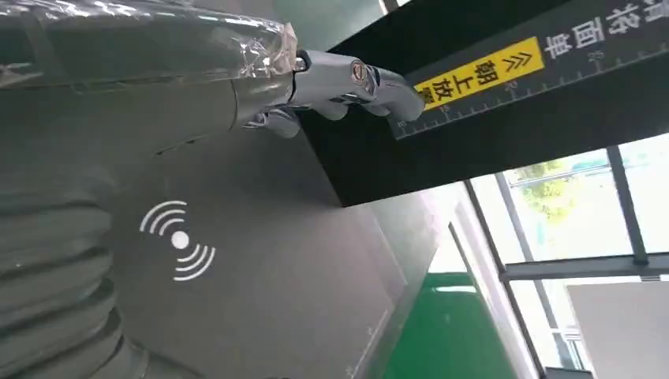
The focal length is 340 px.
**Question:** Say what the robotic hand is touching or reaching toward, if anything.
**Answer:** The edge of a black panel, by a yellow label

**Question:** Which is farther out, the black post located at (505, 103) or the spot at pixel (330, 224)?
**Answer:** Measured from the camera, the farther of the black post located at (505, 103) and the spot at pixel (330, 224) is the spot at pixel (330, 224).

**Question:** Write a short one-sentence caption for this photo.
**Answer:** A grey robotic hand reaches toward a black panel with a yellow label and Chinese text.

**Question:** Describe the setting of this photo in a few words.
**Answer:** Indoors, near large windows

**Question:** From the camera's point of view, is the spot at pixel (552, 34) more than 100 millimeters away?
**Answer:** Yes.

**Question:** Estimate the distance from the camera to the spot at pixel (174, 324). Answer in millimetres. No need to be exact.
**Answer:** From the lens, the spot at pixel (174, 324) is about 204 millimeters away.

